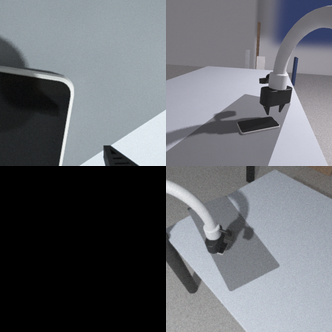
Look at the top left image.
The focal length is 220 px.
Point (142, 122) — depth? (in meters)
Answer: 0.161 m
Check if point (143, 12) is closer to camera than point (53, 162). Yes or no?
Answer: yes
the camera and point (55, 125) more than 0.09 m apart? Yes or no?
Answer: yes
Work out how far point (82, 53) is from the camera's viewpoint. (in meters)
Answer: 0.144 m
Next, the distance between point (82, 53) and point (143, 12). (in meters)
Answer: 0.046 m
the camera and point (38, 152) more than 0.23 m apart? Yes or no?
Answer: no
